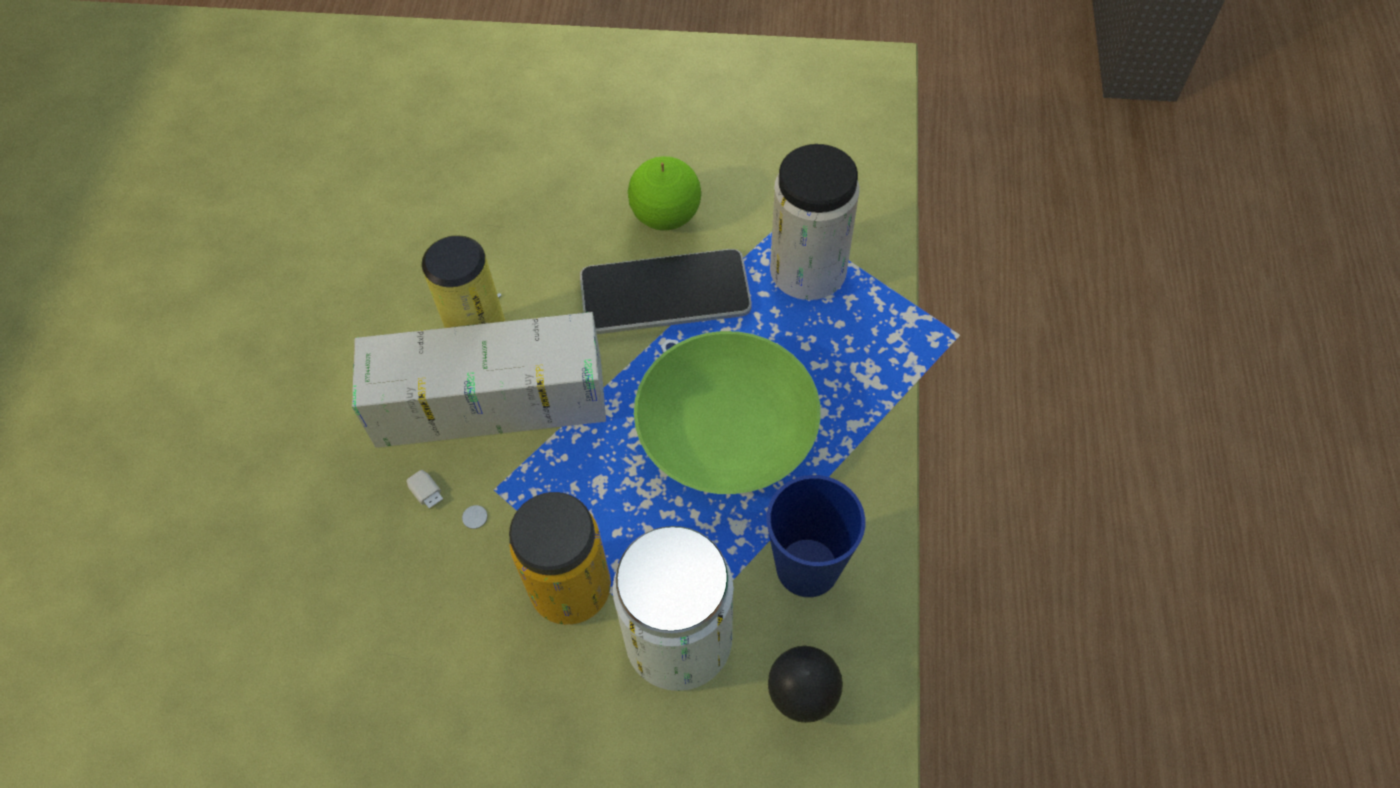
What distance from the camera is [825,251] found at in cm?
99.8

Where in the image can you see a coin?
(474, 517)

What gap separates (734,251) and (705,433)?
19.8cm

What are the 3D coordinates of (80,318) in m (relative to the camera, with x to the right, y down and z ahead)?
(-0.589, -0.072, 1.074)

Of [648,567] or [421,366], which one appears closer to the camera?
[648,567]

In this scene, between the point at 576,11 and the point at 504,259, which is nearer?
the point at 504,259

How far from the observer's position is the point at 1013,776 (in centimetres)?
156.6

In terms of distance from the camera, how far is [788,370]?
1002 millimetres

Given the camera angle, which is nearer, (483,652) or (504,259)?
(483,652)

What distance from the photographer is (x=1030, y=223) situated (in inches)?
80.59

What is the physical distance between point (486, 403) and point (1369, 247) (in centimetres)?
174.6

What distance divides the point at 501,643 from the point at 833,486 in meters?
0.295

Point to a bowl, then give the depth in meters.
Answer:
(727,412), 1.004 meters

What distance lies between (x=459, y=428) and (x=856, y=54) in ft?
1.977

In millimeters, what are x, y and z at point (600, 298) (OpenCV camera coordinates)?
(-94, -90, 1063)

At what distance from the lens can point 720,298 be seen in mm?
1061

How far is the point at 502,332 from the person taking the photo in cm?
96.7

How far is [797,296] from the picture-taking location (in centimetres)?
105.9

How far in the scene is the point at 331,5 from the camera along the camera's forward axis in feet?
7.777
